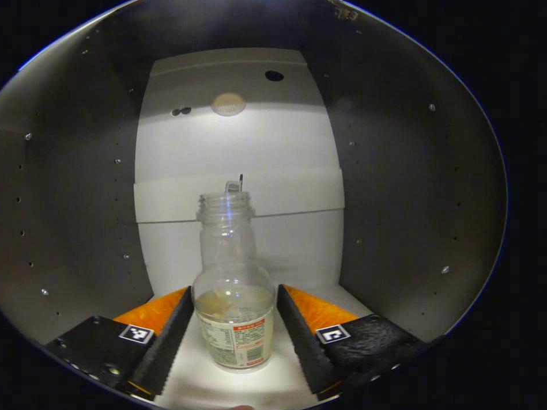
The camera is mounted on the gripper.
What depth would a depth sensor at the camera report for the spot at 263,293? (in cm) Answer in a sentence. The distance from the camera to the spot at 263,293 is 11.4 cm.
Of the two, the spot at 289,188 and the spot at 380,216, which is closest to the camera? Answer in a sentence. Between the spot at 380,216 and the spot at 289,188, the nearer to the camera turns out to be the spot at 380,216.
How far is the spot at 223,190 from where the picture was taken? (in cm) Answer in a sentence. Relative to the camera, the spot at 223,190 sits at a depth of 26.4 cm.
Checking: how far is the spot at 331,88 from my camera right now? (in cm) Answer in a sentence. Along the camera's viewing axis, the spot at 331,88 is 25.7 cm out.
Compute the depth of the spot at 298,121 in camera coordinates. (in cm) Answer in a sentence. The spot at 298,121 appears at a camera distance of 29.2 cm.
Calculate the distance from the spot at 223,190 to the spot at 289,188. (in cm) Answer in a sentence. The direct distance between the spot at 223,190 and the spot at 289,188 works out to 10.2 cm.
